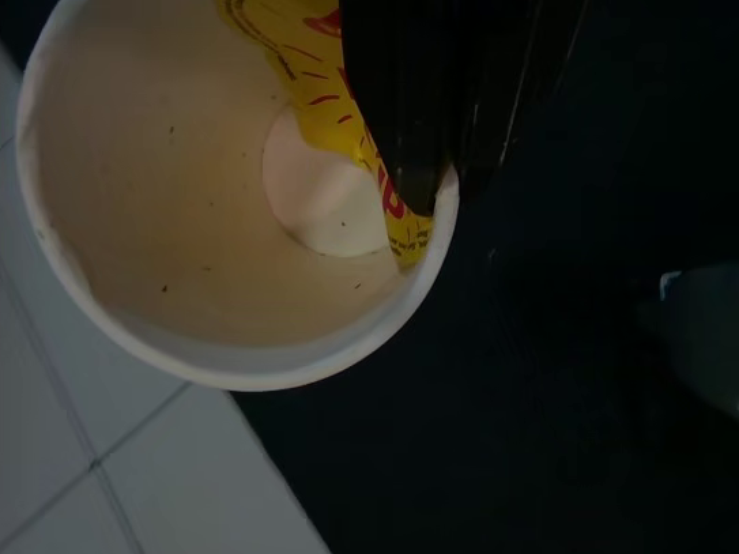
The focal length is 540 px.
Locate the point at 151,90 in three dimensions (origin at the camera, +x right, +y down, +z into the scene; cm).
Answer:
(-4.6, -3.9, 11.4)

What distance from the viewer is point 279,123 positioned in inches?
6.29

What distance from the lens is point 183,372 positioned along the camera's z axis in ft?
0.327

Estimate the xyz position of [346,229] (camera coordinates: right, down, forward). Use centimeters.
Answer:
(-0.7, -1.5, 16.7)

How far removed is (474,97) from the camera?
0.216 ft

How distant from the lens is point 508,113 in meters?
0.065

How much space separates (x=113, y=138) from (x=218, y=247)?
0.122 ft

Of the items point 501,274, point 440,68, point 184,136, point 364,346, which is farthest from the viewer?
point 501,274

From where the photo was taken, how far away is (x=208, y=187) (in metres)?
0.142

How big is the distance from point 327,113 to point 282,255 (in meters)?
0.042

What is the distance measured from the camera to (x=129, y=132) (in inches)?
4.47

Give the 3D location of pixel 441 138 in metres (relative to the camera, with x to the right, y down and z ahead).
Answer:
(0.010, -0.019, 0.072)

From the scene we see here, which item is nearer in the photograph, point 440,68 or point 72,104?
point 440,68

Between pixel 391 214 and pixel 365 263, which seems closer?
pixel 391 214

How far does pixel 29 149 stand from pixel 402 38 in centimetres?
7.8

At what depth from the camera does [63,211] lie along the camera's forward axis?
0.336 feet

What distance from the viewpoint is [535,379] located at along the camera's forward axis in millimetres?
395

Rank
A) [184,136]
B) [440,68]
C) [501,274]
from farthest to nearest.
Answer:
[501,274], [184,136], [440,68]

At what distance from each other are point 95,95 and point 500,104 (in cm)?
8.1

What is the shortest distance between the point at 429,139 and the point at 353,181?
0.095 metres

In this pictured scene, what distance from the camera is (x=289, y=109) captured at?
0.523 ft

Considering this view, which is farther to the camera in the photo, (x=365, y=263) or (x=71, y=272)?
(x=365, y=263)

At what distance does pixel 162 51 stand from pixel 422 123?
0.068 meters
